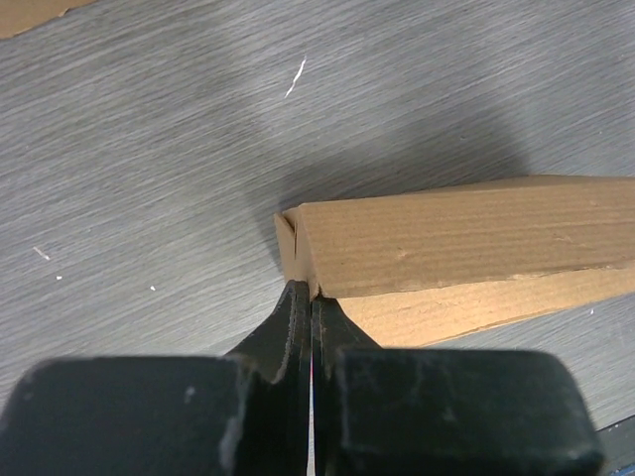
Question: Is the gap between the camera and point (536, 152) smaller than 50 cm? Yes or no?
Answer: yes

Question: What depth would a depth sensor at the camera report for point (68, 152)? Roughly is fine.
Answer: roughly 22 cm

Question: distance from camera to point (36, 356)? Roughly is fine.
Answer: roughly 25 cm

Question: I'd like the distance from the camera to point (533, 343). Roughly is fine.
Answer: roughly 31 cm

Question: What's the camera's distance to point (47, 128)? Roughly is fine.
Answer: roughly 21 cm

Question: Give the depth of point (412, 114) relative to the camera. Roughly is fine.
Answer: roughly 24 cm

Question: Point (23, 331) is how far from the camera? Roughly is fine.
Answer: roughly 25 cm

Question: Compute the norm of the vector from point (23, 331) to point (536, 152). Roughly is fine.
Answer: roughly 36 cm

